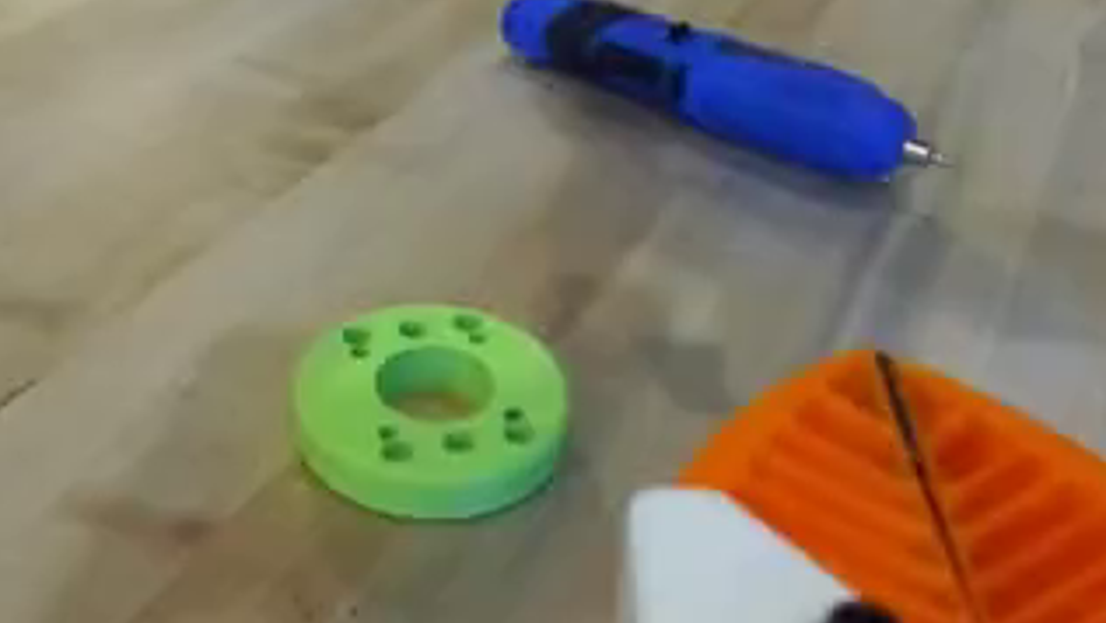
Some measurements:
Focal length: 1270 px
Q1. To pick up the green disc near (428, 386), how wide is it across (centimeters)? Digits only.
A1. 8

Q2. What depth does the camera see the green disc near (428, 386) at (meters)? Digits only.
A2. 0.43

